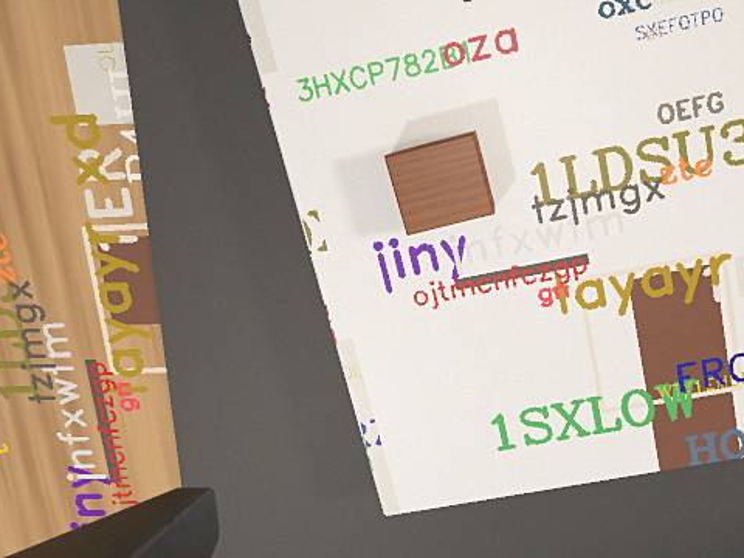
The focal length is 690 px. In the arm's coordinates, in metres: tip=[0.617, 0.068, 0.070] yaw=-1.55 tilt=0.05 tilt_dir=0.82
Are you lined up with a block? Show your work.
Block: at (440, 183)
Going straight down, the gripper lands at: (496, 294)
Gap right in the picture ≈ -0.018 m
Gap up in the picture ≈ 0.040 m
Picture right, in the arm's axes = (cos(yaw), sin(yaw)) = (cos(-1.55), sin(-1.55)) = (0.021, -1.000)
Picture up, in the arm's axes = (-sin(yaw), cos(yaw)) = (1.000, 0.021)
Move = gap right * picture right + gap up * picture up = -0.018 * (0.021, -1.000) + 0.040 * (1.000, 0.021) = (0.040, 0.019) m
New position = tip + move = (0.617, 0.068) + (0.040, 0.019) = (0.657, 0.087) m
Distance to move = sqrt(0.040^2 + 0.019^2) = 0.044 m
Lined up (within 0.02 m)? 0.044 >= 0.02, so no
